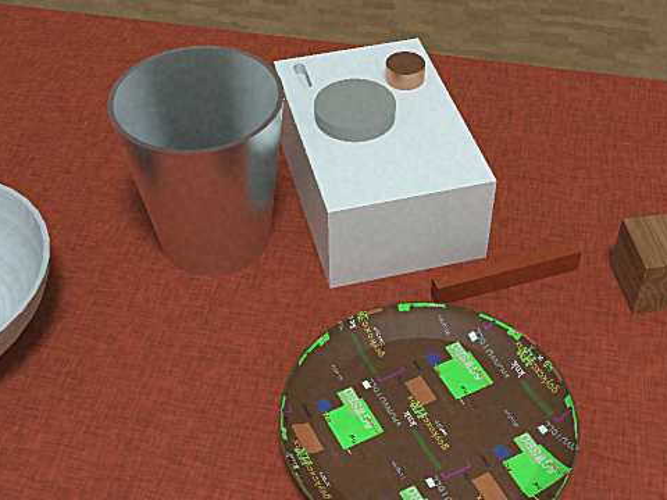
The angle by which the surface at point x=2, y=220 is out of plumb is 27°.
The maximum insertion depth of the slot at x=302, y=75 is 0.7cm.
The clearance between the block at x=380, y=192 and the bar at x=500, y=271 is 1.7cm.
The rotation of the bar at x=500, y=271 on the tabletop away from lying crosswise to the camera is 18°.
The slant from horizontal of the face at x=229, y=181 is 82°.
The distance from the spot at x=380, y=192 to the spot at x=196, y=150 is 10.1cm.
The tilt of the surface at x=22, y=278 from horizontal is 46°.
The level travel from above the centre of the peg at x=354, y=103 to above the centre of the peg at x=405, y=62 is 4.6cm.
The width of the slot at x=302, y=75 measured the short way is 0.7cm.
